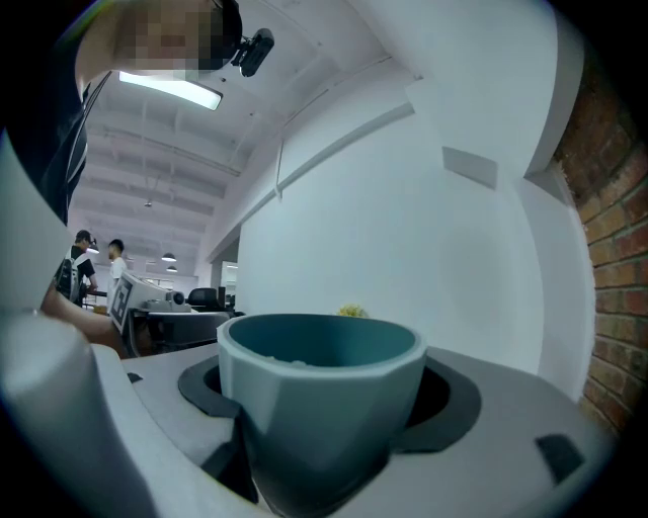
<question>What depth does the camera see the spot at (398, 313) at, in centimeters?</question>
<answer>I'd say 57.6 cm.</answer>
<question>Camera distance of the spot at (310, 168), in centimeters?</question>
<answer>Around 112.7 cm.</answer>
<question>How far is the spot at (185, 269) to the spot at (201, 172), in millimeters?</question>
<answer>About 4472 mm apart.</answer>
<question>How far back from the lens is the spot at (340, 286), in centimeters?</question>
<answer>I'd say 78.3 cm.</answer>
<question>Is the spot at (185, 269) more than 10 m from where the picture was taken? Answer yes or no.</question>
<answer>no</answer>
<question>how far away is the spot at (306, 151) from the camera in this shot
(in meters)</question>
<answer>Approximately 1.114 m.</answer>
